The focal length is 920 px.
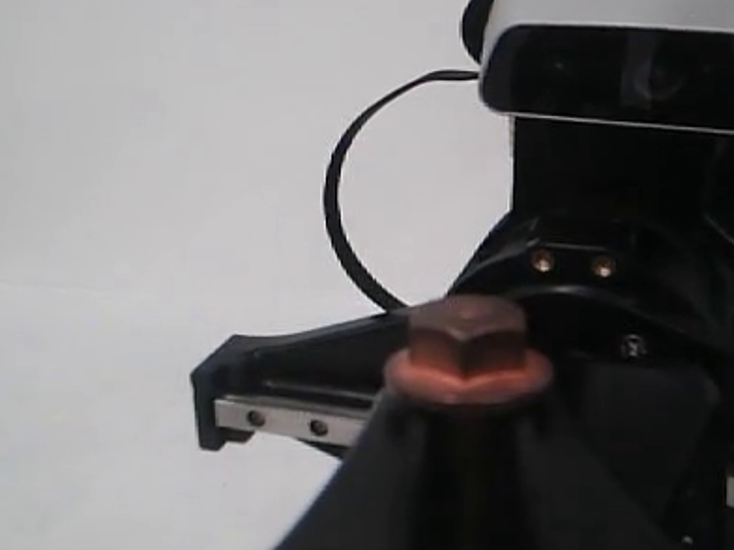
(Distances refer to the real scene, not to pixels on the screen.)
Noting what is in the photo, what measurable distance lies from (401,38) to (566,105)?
53.9 centimetres

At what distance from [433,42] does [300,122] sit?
0.410 feet

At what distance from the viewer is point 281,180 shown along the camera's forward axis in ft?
2.473

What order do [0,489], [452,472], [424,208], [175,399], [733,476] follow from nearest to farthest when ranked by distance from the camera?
[452,472]
[733,476]
[0,489]
[175,399]
[424,208]

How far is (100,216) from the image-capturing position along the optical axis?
80.1cm

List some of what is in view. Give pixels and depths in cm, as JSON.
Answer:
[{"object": "copper bolt", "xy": [459, 380], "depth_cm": 10.1}]

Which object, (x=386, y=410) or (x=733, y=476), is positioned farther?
(x=733, y=476)

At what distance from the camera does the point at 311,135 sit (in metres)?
0.735

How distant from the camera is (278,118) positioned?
73.7 cm

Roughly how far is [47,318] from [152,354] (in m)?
0.123

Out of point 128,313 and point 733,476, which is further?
point 128,313

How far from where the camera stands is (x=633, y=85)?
0.547 feet

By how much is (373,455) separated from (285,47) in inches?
25.61

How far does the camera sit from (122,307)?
2.553ft

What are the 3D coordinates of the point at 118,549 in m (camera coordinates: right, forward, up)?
(-0.119, 0.480, -0.133)

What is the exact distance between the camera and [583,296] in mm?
166

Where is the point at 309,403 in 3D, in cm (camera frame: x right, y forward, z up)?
(-1.1, 18.3, -2.5)

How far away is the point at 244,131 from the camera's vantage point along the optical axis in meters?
0.747
